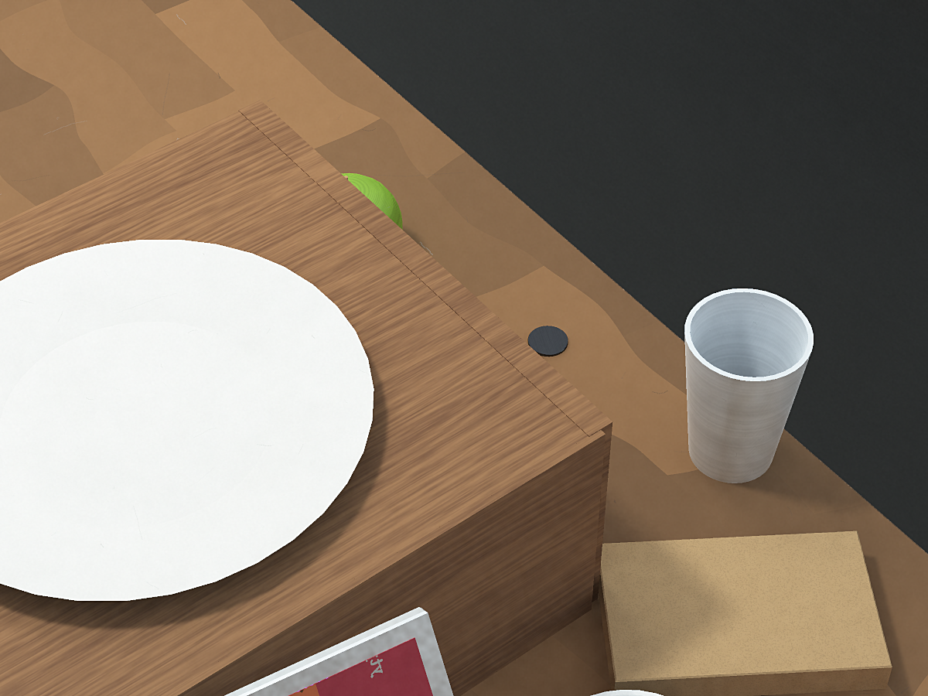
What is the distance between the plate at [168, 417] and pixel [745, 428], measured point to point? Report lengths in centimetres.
approximately 33 centimetres
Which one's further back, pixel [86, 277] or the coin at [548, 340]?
the coin at [548, 340]
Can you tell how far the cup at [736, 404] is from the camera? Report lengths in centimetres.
approximately 105 centimetres
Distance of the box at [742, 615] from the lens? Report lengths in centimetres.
approximately 102 centimetres
